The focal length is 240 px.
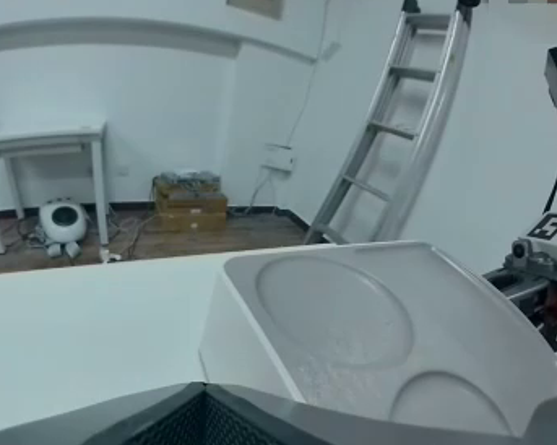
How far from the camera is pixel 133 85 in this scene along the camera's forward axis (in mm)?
1475

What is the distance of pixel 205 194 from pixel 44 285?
1805mm

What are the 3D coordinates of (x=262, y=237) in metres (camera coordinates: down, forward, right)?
(0.126, 2.064, -0.131)

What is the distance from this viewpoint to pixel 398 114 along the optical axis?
5.241ft

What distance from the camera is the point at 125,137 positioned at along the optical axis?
1.59 m

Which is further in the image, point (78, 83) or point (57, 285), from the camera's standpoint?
point (78, 83)

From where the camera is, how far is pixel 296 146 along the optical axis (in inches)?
90.33

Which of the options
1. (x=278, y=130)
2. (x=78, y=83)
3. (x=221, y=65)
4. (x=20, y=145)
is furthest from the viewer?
(x=278, y=130)

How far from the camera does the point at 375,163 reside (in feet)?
5.82

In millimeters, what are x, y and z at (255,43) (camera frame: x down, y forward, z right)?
(-1384, 1748, -98)

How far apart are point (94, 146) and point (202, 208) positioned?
0.96 meters

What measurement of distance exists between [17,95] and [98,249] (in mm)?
1277

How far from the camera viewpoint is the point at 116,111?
4.842 ft

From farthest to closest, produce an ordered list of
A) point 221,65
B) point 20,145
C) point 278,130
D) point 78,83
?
point 278,130
point 221,65
point 78,83
point 20,145

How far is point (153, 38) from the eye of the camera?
1406 mm

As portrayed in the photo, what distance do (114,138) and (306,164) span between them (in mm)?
1585

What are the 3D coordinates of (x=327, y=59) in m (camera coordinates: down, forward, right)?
(-1.341, 1.963, 0.456)

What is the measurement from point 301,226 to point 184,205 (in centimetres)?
112.6

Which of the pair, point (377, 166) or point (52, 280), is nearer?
point (52, 280)

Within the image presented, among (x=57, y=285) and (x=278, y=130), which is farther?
(x=278, y=130)

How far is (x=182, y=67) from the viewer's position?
1.61 m

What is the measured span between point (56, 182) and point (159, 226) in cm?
91.5

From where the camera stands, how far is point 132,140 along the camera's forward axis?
1.63m
